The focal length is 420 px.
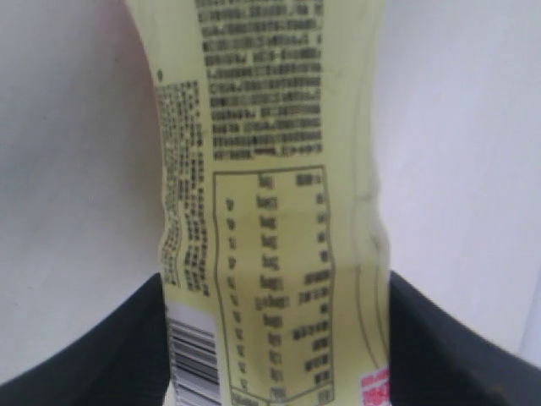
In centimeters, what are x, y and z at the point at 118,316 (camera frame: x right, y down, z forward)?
(-3.3, 2.8, 9.1)

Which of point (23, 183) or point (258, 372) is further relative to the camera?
point (23, 183)

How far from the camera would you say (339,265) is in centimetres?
7.9

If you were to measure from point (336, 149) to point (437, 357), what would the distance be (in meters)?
0.042

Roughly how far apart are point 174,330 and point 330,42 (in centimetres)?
6.6

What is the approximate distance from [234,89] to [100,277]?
3.08 inches

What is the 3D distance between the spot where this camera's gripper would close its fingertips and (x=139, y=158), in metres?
0.058

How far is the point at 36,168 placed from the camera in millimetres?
109

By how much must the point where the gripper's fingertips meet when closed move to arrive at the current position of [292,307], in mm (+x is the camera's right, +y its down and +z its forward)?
(3, -11, -43)

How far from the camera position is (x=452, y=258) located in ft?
0.735

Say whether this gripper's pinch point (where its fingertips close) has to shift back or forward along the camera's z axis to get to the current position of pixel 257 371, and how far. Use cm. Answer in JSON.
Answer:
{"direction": "back", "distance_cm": 4.0}

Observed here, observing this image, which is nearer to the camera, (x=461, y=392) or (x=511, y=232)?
(x=461, y=392)

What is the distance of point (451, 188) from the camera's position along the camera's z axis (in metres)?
0.215

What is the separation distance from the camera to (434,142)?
0.201 meters

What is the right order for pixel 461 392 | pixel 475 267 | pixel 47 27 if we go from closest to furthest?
pixel 461 392 < pixel 47 27 < pixel 475 267

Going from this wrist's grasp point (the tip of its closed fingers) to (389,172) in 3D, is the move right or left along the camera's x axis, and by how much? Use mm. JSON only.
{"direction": "right", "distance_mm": 52}

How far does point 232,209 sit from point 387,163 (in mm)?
125

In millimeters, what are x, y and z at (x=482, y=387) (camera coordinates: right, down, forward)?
(32, 31, 64)

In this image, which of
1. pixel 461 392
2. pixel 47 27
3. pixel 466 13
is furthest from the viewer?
pixel 466 13

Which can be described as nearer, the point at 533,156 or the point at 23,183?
the point at 23,183

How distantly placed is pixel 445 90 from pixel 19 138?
17.7 centimetres

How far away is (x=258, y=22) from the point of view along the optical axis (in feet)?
0.231

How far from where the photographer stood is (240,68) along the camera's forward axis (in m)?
0.072

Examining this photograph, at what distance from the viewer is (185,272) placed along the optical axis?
0.083 m

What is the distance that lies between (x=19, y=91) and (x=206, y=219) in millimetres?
64

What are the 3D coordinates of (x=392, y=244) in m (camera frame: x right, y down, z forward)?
(0.057, 0.027, 0.195)

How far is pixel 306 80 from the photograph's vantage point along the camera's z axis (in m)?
0.073
